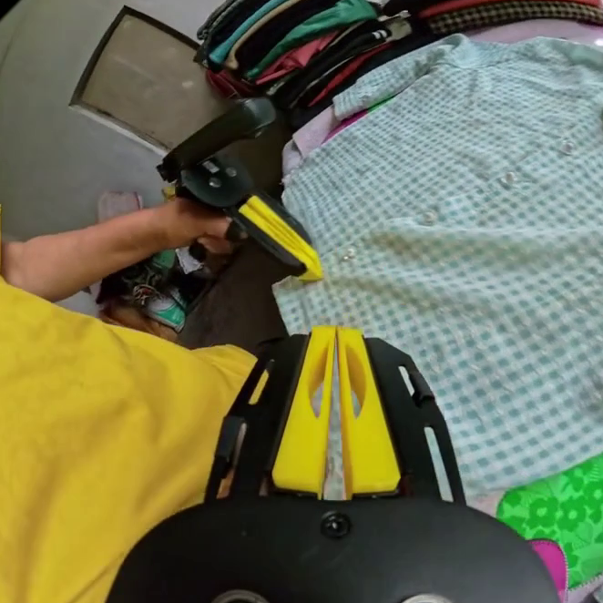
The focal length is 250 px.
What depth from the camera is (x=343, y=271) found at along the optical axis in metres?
0.336

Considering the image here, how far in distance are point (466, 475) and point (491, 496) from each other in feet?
0.117

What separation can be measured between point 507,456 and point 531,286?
15.5 cm

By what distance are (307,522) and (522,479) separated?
21.4cm

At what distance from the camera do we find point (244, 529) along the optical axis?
39 millimetres

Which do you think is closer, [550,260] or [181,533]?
[181,533]

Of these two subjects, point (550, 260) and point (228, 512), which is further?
point (550, 260)

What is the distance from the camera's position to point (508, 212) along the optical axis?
0.696ft

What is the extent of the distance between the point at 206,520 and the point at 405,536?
0.043 m

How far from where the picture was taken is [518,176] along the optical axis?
0.211 metres

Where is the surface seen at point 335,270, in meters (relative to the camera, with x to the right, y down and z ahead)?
(0.046, -0.044, 0.346)

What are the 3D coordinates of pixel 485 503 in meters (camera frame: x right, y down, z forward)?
(0.156, 0.172, 0.137)

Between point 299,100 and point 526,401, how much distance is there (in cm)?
98.9

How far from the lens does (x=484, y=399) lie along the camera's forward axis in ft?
0.566

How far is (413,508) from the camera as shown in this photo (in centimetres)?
4.0

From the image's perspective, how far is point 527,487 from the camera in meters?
0.118

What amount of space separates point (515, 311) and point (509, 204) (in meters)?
0.130

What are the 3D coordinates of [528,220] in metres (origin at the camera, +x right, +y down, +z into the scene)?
(0.233, -0.092, 0.193)

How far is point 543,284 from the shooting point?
16.6 cm

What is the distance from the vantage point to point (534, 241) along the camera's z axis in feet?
0.589
